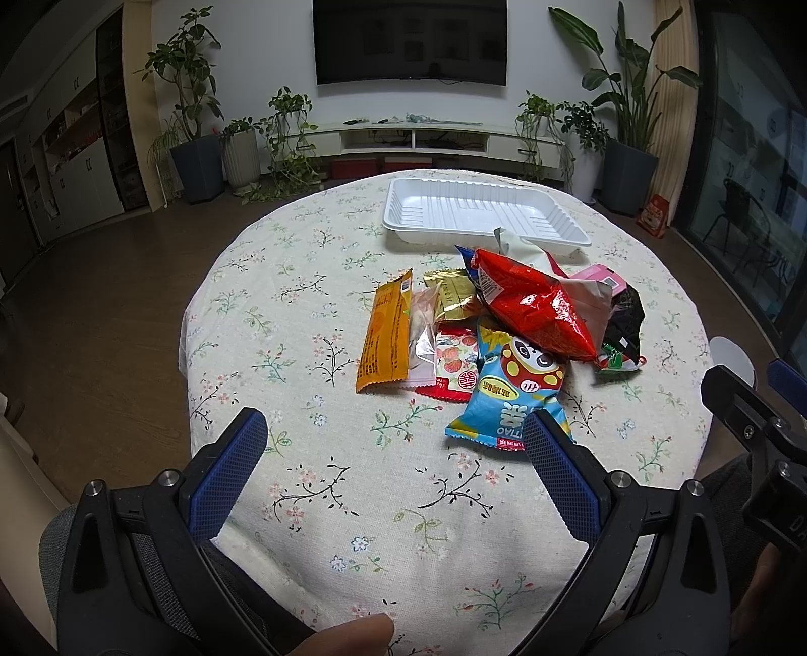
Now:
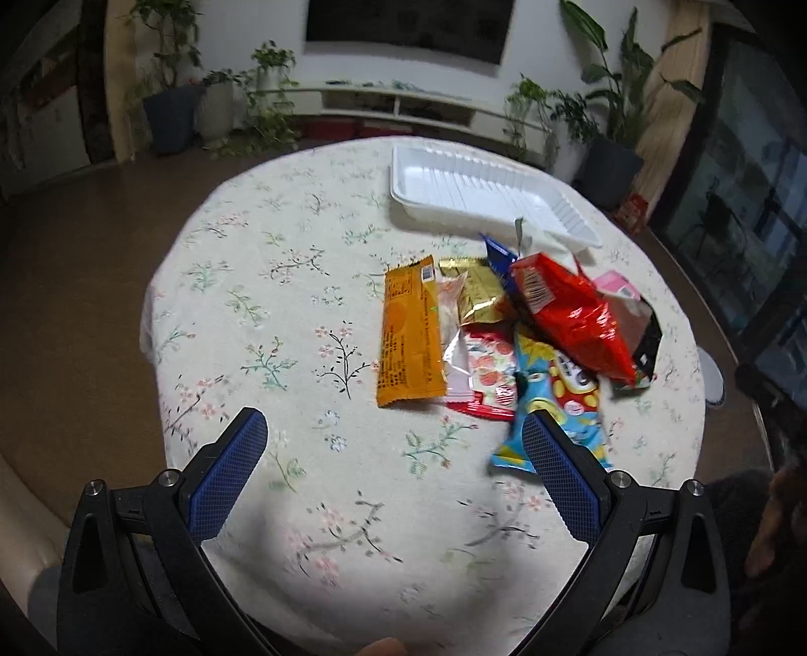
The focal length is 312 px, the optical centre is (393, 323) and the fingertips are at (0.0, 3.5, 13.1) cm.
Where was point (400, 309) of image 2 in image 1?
[380, 316]
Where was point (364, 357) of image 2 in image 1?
[350, 355]
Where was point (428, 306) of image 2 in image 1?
[402, 310]
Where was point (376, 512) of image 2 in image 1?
[343, 474]
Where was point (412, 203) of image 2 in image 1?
[402, 228]
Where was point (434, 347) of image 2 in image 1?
[401, 342]
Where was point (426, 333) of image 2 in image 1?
[397, 331]
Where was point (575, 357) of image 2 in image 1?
[533, 340]
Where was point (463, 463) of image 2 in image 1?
[424, 437]
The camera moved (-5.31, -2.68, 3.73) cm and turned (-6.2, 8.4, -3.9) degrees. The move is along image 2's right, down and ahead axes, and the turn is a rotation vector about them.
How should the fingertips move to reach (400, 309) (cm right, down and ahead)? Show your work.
In image 1: (380, 316)
Lens distortion: small
Corrected for the turn = (380, 316) rotated by (6.2, -8.4, 3.9) degrees = (335, 279)
Parallax in x = 335 − 400 = -65 px
Pixels from centre = 335 − 393 = -58 px
Depth = (focal length × move right − pixels from centre × move ahead) / parallax = (312 × (-5.31) − (-58) × 3.73) / (-65) = (-1656.72 − (-216.34)) / (-65) = -1440.38 / (-65) = 22.2 cm
Right of the camera = (x − centre x) × depth / focal length = (400 − 393) × 22.2 / 312 = 0.5 cm
Down from the camera = (y − centre y) × depth / focal length = (309 − 323) × 22.2 / 312 = -1.0 cm
Offset = (right, down, depth) − fingertips = (0.5, -1.0, 22.2) − (0.0, 3.5, 13.1) = (0.5, -4.5, 9.1) cm
Would closing now pinch that exact spot? no
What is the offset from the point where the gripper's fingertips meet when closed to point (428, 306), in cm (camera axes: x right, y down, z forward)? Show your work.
In image 1: (402, 310)
Lens distortion: small
Corrected for the turn = (402, 310) rotated by (6.2, -8.4, 3.9) degrees = (358, 275)
Parallax in x = 358 − 428 = -70 px
Pixels from centre = 358 − 393 = -35 px
Depth = (focal length × move right − pixels from centre × move ahead) / parallax = (312 × (-5.31) − (-35) × 3.73) / (-70) = (-1656.72 − (-130.55)) / (-70) = -1526.17 / (-70) = 21.8 cm
Right of the camera = (x − centre x) × depth / focal length = (428 − 393) × 21.8 / 312 = 2.4 cm
Down from the camera = (y − centre y) × depth / focal length = (306 − 323) × 21.8 / 312 = -1.2 cm
Offset = (right, down, depth) − fingertips = (2.4, -1.2, 21.8) − (0.0, 3.5, 13.1) = (2.4, -4.7, 8.7) cm
Would closing now pinch that exact spot? no
